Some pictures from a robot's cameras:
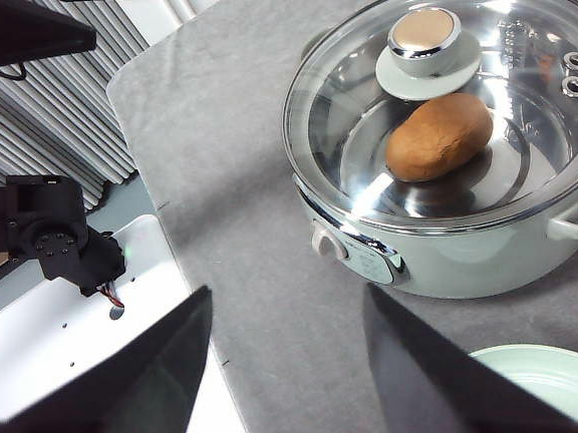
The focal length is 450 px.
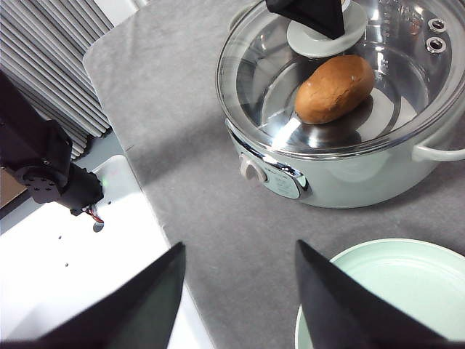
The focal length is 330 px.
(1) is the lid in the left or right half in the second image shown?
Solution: Right
